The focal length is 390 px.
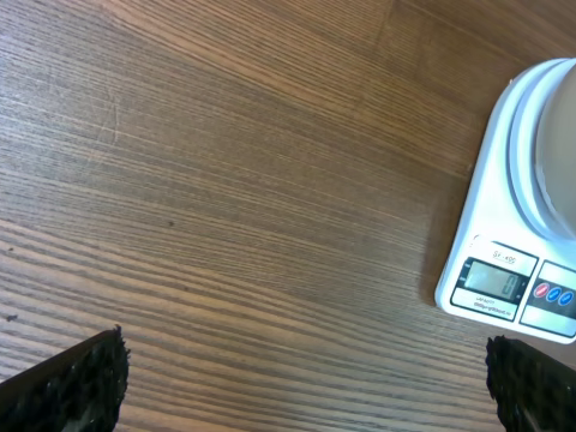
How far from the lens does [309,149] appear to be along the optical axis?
0.258 metres

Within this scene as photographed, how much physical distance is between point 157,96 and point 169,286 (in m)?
0.112

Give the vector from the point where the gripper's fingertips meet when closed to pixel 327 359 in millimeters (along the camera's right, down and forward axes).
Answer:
(21, 65, 173)

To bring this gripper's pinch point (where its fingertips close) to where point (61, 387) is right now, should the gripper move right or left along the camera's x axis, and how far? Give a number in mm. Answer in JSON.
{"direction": "left", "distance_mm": 48}

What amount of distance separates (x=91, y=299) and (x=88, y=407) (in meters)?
0.159

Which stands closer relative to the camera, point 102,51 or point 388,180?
point 102,51

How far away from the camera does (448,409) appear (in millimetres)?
298

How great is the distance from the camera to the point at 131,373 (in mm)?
235

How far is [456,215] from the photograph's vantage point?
29.1 centimetres

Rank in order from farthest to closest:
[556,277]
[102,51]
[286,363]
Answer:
1. [556,277]
2. [286,363]
3. [102,51]

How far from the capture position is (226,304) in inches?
9.75

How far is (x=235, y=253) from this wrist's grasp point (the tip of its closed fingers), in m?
0.158

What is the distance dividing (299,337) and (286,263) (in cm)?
5.2

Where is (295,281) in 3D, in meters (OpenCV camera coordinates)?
(0.006, 0.043, 0.260)

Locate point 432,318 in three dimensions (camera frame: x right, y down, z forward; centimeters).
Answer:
(11.1, 7.9, 29.0)

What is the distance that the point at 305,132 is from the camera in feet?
0.842

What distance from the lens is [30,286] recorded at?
0.220 meters

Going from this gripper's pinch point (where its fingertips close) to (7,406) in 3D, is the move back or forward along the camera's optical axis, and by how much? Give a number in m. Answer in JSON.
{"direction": "back", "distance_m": 0.031}

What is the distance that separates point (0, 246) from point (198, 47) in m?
0.154

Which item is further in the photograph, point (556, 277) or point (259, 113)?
point (556, 277)

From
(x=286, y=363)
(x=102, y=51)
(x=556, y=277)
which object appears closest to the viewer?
(x=102, y=51)

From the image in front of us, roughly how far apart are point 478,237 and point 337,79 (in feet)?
0.491

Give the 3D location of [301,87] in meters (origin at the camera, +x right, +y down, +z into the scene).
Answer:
(0.009, -0.084, 0.255)

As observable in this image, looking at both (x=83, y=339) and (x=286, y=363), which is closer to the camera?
(x=83, y=339)

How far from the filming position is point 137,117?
0.230 metres

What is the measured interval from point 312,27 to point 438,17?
0.101 metres

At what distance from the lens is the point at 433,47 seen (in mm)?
280
